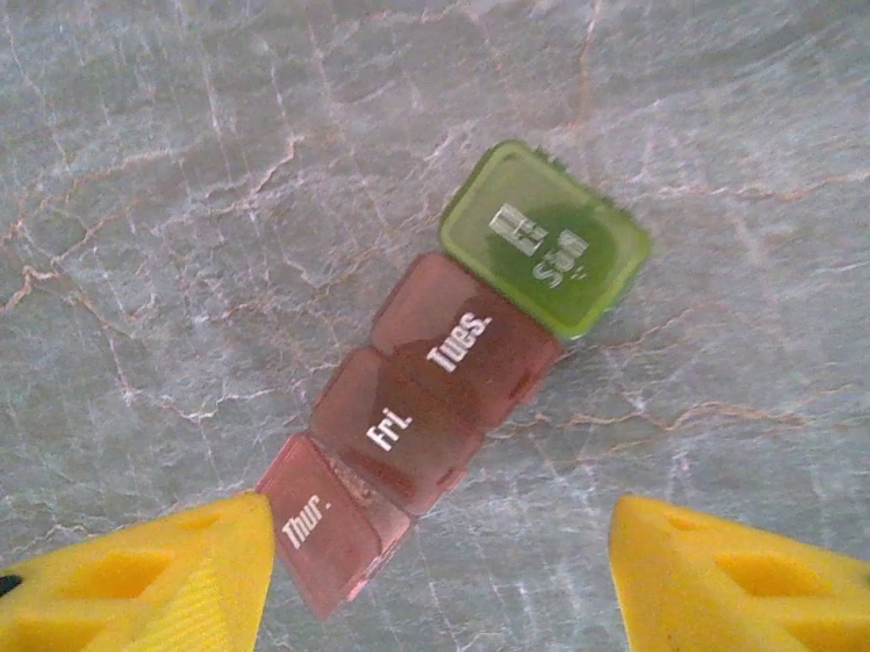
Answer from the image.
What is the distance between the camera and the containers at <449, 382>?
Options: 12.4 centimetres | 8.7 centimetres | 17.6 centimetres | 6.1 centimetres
12.4 centimetres
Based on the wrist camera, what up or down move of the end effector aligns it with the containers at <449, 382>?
0.6 centimetres up.
